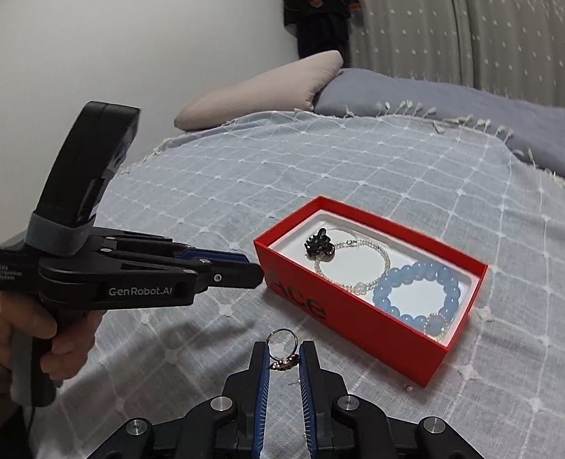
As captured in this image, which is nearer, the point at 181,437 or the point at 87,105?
the point at 181,437

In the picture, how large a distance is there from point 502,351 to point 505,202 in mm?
271

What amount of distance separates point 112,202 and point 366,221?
620 mm

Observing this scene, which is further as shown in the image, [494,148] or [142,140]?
[142,140]

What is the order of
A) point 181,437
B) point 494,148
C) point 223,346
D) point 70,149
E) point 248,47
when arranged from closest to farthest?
point 181,437, point 70,149, point 223,346, point 494,148, point 248,47

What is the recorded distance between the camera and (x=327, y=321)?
0.218 meters

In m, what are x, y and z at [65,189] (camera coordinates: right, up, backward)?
(-0.103, 0.025, -0.104)

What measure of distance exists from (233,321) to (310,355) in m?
0.161

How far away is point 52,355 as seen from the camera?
121 millimetres

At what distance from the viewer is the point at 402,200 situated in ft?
1.187

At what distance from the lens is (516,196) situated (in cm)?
34.7

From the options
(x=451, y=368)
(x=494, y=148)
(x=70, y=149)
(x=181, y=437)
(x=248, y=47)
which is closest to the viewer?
(x=181, y=437)

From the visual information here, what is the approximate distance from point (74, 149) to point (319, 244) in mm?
199

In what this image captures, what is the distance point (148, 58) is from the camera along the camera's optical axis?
1.312 m

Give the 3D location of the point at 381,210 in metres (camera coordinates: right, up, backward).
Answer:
(0.127, 0.027, -0.349)

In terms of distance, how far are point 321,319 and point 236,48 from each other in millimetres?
2074

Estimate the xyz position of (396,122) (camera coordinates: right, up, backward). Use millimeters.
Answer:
(292, 291, -655)

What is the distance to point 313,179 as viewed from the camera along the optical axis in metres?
0.456

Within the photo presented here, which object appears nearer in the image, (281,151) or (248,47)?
(281,151)

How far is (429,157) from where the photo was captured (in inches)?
18.97

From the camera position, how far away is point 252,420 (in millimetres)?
64

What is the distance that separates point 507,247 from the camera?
0.256 metres

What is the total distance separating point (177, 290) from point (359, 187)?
339 millimetres
